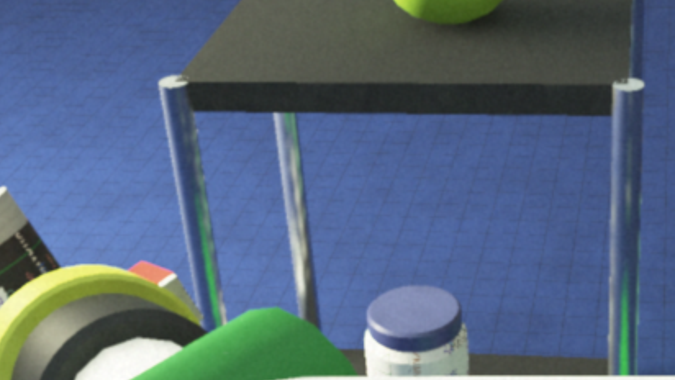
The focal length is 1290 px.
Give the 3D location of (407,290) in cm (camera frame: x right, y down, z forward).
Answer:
(4.6, 6.6, 84.6)

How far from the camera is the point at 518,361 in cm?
97.3

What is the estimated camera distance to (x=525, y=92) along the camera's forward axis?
667 mm

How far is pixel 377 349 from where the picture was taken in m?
0.82

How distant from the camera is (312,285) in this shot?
984mm

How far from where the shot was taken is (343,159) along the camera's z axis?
1.36m

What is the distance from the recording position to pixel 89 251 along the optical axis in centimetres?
122.9

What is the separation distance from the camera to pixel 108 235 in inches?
49.40

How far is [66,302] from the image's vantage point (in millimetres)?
411

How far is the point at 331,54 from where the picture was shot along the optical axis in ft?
2.38
